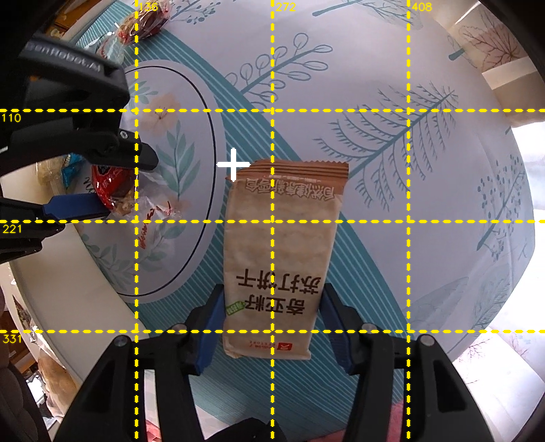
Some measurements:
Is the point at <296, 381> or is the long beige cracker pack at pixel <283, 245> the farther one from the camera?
My answer is the point at <296, 381>.
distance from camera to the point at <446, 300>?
Depth: 0.12 m.
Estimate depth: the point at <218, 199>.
0.12 m, roughly.
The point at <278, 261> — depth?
Somewhere near 0.11 m.
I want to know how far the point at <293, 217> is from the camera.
I'd estimate 0.10 m.
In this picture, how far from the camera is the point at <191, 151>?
About 0.11 m.
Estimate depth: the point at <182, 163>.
0.12 m.
